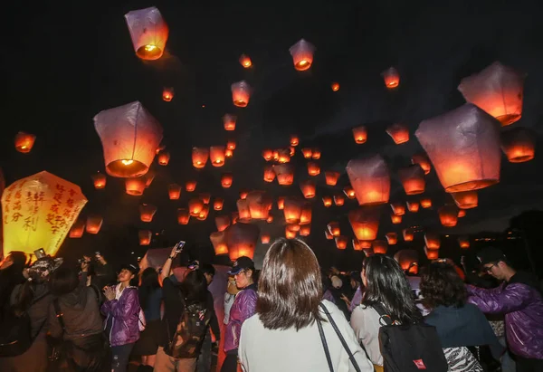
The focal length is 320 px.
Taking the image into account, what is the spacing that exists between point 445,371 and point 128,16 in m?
8.26

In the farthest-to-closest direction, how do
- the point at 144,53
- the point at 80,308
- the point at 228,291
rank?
the point at 144,53 → the point at 228,291 → the point at 80,308

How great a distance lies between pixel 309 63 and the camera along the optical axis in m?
10.9

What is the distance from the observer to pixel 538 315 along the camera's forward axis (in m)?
3.26

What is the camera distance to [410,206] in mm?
16984

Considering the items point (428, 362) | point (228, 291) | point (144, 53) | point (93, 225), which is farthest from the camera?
point (93, 225)

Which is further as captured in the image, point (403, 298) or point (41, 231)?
point (41, 231)

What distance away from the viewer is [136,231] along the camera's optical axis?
2966 cm

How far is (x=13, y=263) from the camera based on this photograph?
3.39 m

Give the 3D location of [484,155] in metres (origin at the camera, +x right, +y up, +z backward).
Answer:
(3.21, 0.46, -4.79)

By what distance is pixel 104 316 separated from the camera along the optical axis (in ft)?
12.5

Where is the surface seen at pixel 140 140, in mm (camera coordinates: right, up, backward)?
(-2282, 789, -5551)

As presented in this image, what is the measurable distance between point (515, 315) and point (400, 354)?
2.21 meters

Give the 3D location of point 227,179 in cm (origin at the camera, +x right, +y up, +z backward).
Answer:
(-241, 35, -1750)

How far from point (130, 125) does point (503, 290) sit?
5.63 metres

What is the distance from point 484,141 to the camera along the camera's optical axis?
4762 mm

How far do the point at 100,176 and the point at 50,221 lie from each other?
10.1 metres

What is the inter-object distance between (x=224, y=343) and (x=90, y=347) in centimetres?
149

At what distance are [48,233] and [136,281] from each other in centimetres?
190

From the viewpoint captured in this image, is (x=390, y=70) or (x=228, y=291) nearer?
(x=228, y=291)

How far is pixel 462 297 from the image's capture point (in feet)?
8.79

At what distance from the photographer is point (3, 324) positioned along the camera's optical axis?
305 centimetres

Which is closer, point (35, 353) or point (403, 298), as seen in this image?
point (403, 298)
